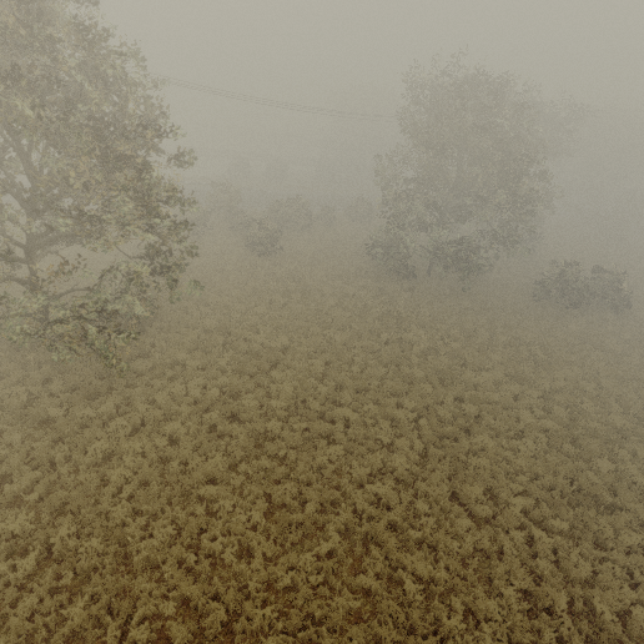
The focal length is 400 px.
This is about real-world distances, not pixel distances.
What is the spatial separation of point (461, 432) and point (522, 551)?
4.69 metres

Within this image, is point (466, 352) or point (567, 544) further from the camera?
point (466, 352)

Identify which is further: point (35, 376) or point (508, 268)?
point (508, 268)

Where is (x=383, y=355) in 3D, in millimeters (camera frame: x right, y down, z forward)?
(3077, 1557, 19908)

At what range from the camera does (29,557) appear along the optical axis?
9922mm

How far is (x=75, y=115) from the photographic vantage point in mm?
11829

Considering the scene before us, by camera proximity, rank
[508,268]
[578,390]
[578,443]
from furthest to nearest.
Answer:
[508,268]
[578,390]
[578,443]

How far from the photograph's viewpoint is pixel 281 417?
15808 mm

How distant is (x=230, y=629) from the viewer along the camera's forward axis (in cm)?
985

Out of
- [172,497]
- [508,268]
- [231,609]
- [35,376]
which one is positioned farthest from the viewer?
[508,268]

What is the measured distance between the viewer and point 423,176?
2590 centimetres

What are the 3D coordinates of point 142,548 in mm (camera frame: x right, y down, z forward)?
(-4622, 5802, 10883)

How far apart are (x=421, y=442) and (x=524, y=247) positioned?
17993 mm

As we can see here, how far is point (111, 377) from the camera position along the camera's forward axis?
16.4 m

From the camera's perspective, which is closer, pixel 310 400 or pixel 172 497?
pixel 172 497

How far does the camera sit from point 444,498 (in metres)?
13.7

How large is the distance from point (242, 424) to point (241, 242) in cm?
1985

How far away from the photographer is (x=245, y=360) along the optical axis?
18298 mm

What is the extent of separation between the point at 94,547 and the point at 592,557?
45.9 feet

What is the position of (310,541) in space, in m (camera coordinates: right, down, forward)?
(-0.32, 6.18, 11.89)

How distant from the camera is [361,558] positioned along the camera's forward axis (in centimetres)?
1168

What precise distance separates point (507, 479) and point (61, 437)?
599 inches
